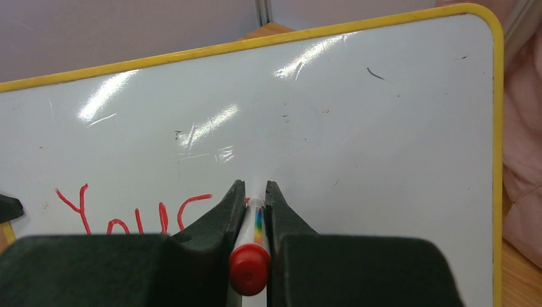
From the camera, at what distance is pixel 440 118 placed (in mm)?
190

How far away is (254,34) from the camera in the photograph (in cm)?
70.8

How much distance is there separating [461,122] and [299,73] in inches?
4.65

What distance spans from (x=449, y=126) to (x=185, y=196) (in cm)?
19.1

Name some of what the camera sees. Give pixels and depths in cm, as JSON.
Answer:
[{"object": "white marker", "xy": [249, 265], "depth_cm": 7.2}]

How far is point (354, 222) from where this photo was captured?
0.199m

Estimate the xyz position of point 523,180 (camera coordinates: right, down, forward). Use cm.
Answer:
(24.9, 2.8, 26.5)

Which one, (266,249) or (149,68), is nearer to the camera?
(266,249)

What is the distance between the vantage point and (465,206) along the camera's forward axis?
19.9 cm

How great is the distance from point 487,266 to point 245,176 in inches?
7.36

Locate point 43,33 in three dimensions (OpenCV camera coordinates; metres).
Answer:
(-0.398, -0.209, 0.481)

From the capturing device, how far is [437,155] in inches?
7.67

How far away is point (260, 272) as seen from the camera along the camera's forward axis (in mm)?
72

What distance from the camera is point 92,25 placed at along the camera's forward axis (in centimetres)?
52.2

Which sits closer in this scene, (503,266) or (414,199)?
(414,199)

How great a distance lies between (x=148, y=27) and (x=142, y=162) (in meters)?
0.517

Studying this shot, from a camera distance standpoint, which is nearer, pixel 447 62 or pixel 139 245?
pixel 139 245

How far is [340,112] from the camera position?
18.9 centimetres
